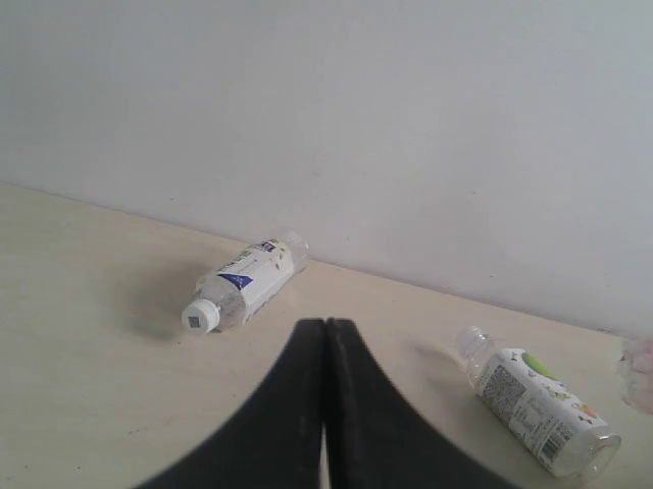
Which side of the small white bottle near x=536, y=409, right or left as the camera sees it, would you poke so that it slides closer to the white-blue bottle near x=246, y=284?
right
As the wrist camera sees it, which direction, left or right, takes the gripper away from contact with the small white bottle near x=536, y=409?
left
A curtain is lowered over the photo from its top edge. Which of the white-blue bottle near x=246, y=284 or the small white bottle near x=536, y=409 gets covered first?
the white-blue bottle
